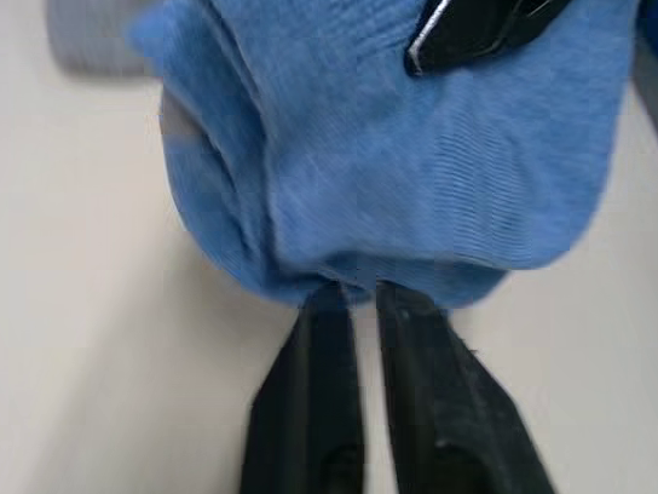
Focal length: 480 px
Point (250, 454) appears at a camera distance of 6.1 centimeters.
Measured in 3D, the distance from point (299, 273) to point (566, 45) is 8.2 centimeters.
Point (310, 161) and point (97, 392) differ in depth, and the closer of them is point (310, 161).
